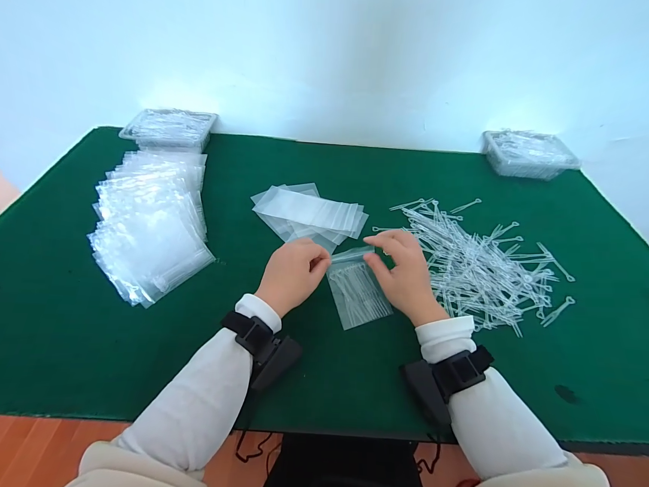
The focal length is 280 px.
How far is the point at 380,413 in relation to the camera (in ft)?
1.200

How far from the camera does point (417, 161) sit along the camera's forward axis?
700 millimetres

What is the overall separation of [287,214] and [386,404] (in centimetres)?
34.6

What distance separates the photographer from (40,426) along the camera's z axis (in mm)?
916

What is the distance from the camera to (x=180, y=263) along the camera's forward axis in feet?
1.429

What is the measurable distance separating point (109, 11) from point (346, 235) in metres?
0.871

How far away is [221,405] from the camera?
29.6 cm

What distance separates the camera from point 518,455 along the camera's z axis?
28.2 cm

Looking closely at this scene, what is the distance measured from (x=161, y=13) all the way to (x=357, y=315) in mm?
902

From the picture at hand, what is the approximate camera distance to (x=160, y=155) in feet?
1.737

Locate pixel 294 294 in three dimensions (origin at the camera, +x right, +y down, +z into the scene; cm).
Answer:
(-3.9, 6.5, 35.5)

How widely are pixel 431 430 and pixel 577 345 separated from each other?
0.420 m

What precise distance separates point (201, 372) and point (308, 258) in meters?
0.176

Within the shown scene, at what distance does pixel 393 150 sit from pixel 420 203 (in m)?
0.213

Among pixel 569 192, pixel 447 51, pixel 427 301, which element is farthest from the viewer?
pixel 447 51

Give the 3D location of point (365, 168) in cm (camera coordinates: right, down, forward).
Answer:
(10.2, -18.6, 68.5)

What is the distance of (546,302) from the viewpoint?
17.44 inches

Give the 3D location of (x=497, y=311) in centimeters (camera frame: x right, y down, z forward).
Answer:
(26.5, 10.4, 42.6)

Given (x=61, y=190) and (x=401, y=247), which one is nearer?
(x=401, y=247)

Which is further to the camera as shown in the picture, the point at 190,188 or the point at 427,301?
the point at 190,188

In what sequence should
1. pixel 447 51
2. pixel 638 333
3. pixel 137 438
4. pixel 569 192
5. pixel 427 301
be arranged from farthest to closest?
pixel 447 51, pixel 569 192, pixel 638 333, pixel 427 301, pixel 137 438

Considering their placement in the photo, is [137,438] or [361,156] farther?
[361,156]

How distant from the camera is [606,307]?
0.498 meters
